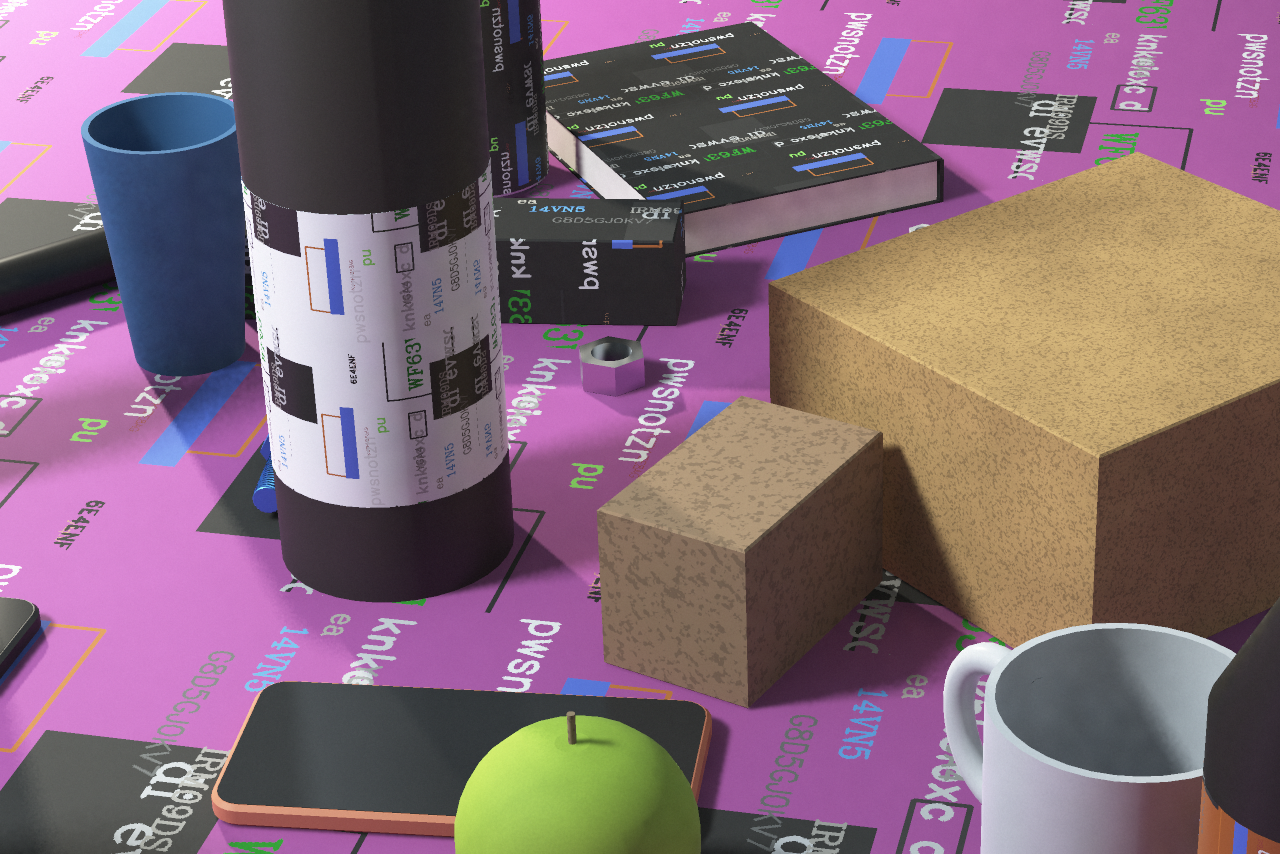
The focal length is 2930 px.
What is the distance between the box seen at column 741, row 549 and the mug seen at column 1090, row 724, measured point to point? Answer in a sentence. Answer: The distance is about 13.9 centimetres.
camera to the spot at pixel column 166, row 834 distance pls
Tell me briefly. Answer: Maybe 94.9 centimetres.
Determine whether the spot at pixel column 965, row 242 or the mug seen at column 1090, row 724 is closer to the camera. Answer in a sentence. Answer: The mug seen at column 1090, row 724 is closer.
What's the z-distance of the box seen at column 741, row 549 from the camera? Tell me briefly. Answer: Depth: 97.2 centimetres.
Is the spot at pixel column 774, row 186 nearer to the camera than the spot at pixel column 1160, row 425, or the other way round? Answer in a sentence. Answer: I'd say the spot at pixel column 1160, row 425.
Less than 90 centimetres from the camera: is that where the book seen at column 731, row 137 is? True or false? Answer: false
